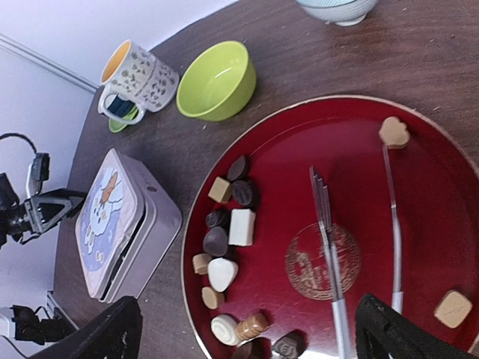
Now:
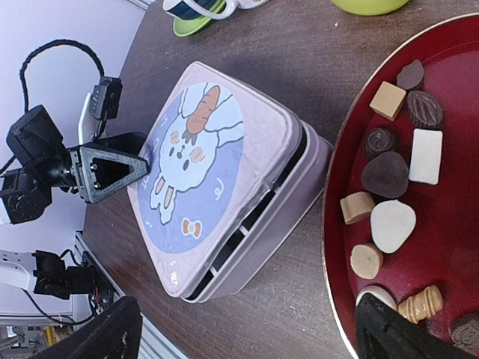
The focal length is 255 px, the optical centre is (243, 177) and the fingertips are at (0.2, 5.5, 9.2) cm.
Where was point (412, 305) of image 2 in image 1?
[241, 327]
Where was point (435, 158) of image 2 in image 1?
[244, 228]
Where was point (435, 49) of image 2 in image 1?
[256, 144]
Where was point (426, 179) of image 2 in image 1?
[239, 242]
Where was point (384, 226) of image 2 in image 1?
[216, 275]
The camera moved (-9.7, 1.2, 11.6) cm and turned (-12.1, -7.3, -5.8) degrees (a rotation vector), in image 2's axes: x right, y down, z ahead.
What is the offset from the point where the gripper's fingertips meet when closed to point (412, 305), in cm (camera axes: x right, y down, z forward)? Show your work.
Match in image 1: (241, 327)
Lens distortion: too large to triangulate
Estimated depth: about 12.7 cm
Right of the camera: about 11.2 cm
Down from the camera: about 8.5 cm
From the fingertips = (right, down, depth) - fingertips = (11.2, 8.5, 12.7) - (0.2, 5.5, 9.2) = (11.0, 3.0, 3.5) cm
Between the fingers? no
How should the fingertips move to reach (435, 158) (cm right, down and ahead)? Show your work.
Match in image 1: (244, 228)
Lens distortion: too large to triangulate
Estimated depth: about 13.5 cm
Right of the camera: about 12.7 cm
Down from the camera: about -1.3 cm
From the fingertips = (right, down, depth) - fingertips = (12.7, -1.3, 13.5) - (0.2, 5.5, 9.2) = (12.5, -6.8, 4.3) cm
Between the fingers? no
